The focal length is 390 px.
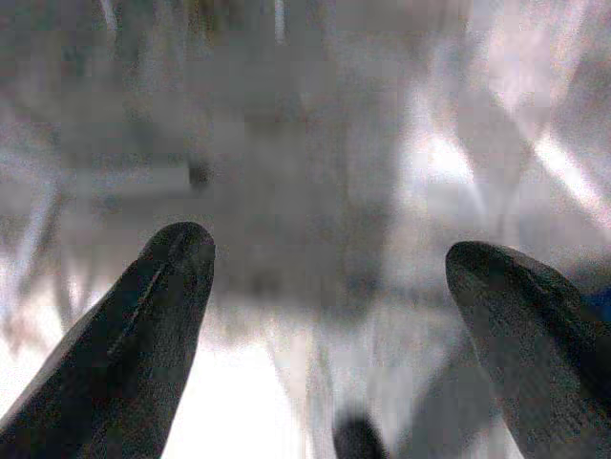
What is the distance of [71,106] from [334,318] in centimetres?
72.7

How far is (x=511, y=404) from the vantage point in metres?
0.07

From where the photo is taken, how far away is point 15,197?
2.589 feet

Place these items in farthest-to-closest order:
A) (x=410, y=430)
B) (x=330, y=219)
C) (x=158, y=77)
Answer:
1. (x=158, y=77)
2. (x=330, y=219)
3. (x=410, y=430)

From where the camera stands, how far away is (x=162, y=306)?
0.07 metres

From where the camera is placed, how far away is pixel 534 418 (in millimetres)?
67

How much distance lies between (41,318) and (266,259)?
1.384 feet

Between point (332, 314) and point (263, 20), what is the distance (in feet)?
2.12

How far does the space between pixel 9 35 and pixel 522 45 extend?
3.742ft

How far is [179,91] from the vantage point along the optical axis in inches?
32.33

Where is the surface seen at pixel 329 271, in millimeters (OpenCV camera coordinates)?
(38, 70, 672)

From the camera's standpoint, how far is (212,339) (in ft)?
2.17

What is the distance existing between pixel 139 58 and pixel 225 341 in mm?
645

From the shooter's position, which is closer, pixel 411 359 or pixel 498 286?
pixel 498 286

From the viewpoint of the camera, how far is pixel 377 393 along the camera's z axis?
609 mm

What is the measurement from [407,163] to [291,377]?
1.435 ft

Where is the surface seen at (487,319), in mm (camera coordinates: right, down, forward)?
(39, 19, 84)

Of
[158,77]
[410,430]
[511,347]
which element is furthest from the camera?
[158,77]

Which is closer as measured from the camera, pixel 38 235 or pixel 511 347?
pixel 511 347

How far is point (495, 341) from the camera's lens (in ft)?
0.26

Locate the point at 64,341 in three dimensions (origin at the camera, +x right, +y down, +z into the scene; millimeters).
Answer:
(-38, 17, 60)

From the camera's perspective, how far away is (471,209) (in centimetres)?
68.9

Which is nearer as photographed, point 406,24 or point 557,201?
point 557,201
